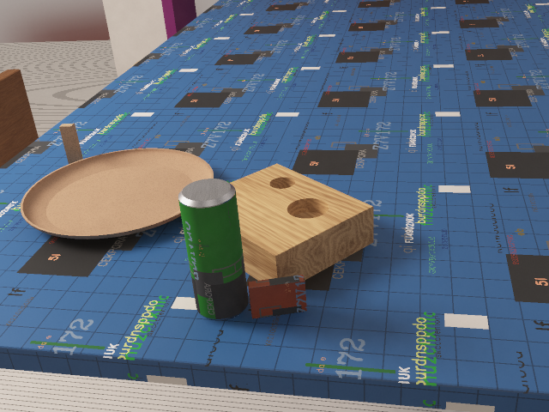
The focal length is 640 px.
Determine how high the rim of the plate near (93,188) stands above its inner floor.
about 1.6 centimetres
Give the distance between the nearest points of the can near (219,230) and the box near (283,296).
about 0.5 centimetres
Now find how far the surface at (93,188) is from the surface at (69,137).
about 10.4 centimetres
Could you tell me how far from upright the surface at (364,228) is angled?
about 0 deg
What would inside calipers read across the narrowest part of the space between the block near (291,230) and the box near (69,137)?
about 29.1 centimetres
